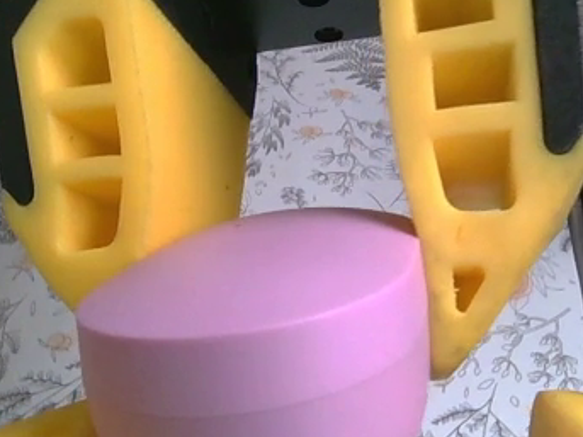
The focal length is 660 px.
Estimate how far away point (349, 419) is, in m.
0.064
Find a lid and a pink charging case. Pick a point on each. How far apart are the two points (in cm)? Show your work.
Lid: pixel (277, 308), depth ≈ 6.4 cm
Pink charging case: pixel (255, 357), depth ≈ 6.0 cm
Gap across the image ≈ 0.4 cm
Depth gap = 6.4 - 6.0 = 0.4 cm
Distance = sqrt(gap across the image^2 + depth gap^2) = sqrt(0.4^2 + 0.4^2) = 0.6 cm
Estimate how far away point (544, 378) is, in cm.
37.4
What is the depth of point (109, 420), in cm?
6.7
